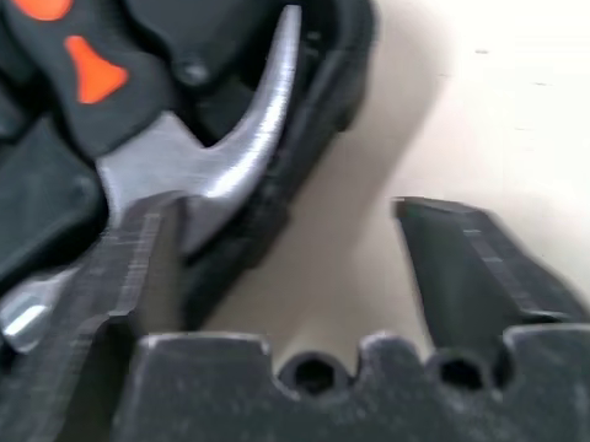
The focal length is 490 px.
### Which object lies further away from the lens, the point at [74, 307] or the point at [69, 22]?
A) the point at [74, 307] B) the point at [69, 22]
B

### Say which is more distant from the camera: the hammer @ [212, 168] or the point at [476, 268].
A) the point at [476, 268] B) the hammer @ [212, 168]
B

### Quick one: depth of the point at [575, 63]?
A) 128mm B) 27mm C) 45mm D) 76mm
A

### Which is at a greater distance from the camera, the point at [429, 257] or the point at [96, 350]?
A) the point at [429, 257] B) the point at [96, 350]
A

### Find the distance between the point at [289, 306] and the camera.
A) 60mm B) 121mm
B

